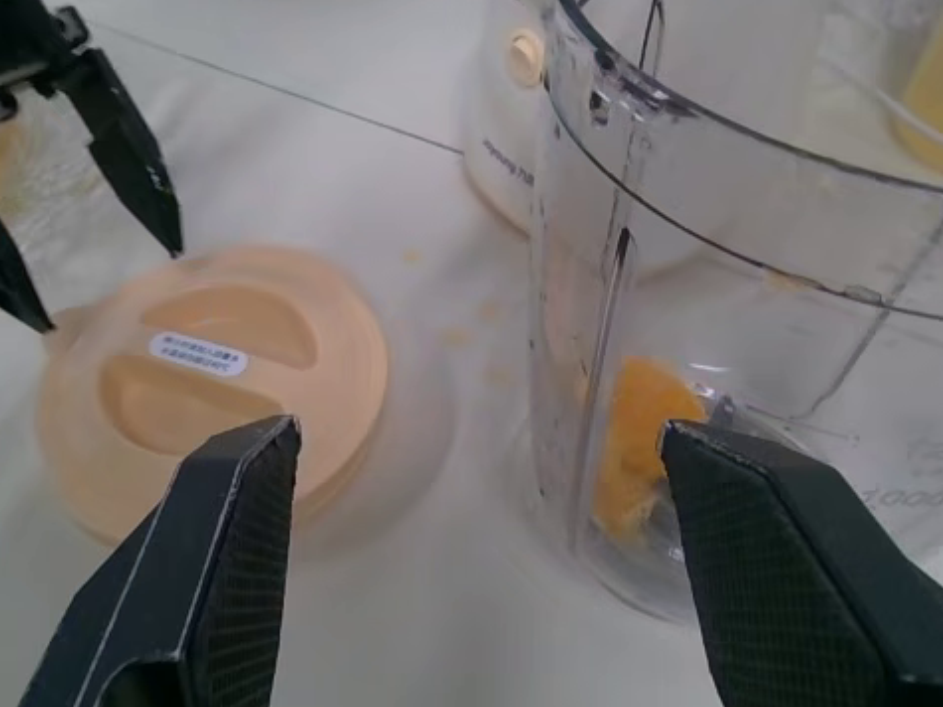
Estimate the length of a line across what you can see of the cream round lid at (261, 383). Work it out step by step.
Real size ≈ 12.8 cm
Edge pixels: (38, 413), (388, 367)
Size in pixels = sqrt((388 - 38)^2 + (413 - 367)^2) = 353 px
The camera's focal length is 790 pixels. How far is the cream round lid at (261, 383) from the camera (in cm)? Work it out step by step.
Depth = focal length * real size / size in pixels = 790 * 12.8 / 353 = 28.6 cm
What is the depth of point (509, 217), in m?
0.346
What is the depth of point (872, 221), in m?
0.104
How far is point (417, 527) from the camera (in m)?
0.267
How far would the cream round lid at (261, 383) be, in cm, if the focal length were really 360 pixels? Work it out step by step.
Depth = focal length * real size / size in pixels = 360 * 12.8 / 353 = 13.1 cm
